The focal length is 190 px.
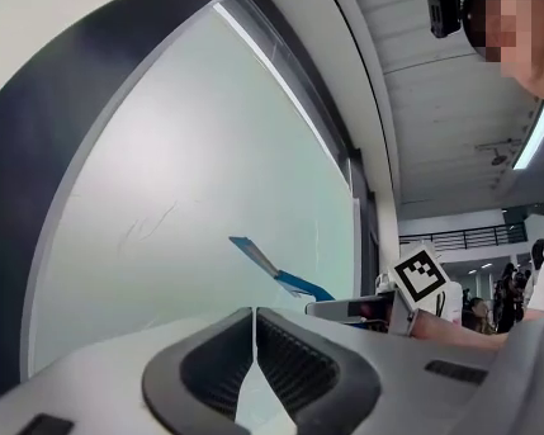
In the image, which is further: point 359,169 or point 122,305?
point 359,169

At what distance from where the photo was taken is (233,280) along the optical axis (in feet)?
1.318

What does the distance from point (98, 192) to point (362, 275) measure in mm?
1589

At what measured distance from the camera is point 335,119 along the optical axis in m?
1.477

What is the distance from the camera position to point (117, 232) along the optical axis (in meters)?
0.223

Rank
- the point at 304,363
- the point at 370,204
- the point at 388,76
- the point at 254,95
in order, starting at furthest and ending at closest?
the point at 370,204
the point at 388,76
the point at 254,95
the point at 304,363

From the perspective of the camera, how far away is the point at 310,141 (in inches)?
36.08

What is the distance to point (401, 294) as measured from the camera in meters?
0.205

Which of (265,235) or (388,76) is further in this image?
(388,76)

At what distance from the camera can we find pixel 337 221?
1.138 meters

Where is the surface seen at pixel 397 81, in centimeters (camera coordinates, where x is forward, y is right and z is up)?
(131.3, 110.7, 115.2)

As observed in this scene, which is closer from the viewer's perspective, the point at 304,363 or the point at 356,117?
the point at 304,363

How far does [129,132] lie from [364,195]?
1740mm

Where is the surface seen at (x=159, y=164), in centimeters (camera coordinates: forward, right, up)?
(28.8, -19.1, 9.2)

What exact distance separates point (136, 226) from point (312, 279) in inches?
26.06

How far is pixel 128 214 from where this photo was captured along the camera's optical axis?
0.786 feet

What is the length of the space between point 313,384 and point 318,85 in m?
1.560

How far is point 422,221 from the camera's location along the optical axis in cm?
325.2

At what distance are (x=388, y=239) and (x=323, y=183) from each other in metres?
1.727

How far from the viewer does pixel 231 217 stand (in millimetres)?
419

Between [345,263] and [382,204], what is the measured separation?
1.616 m

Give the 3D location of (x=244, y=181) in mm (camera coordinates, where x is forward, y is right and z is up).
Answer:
(470, -69, 89)

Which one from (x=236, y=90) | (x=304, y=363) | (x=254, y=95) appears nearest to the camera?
(x=304, y=363)
